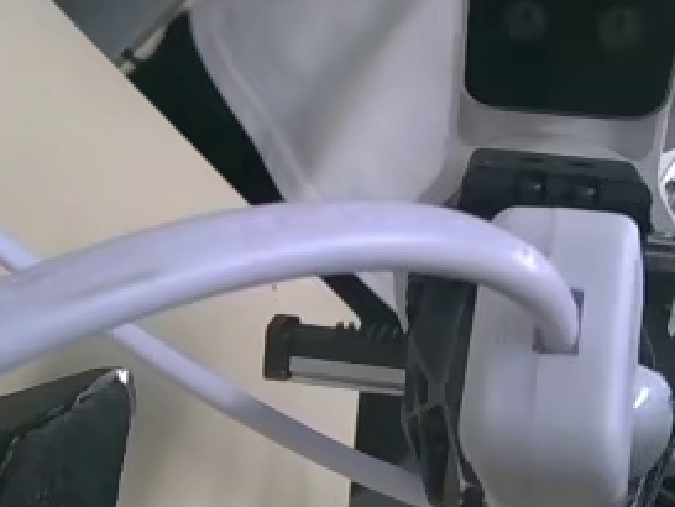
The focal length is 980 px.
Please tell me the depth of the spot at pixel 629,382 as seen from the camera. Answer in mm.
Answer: Approx. 100 millimetres
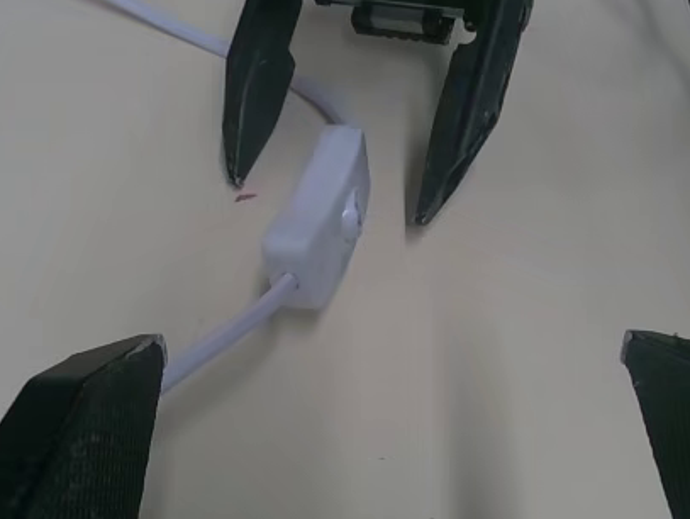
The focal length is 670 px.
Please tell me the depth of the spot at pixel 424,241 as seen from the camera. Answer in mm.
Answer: Approx. 214 millimetres
